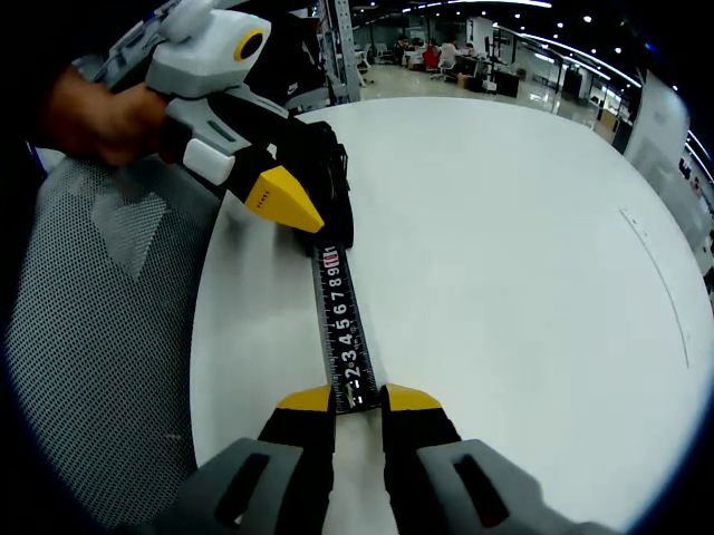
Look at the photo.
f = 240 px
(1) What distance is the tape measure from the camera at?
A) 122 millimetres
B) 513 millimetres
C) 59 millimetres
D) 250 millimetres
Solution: A) 122 millimetres
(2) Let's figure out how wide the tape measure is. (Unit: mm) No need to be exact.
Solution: 23 millimetres.
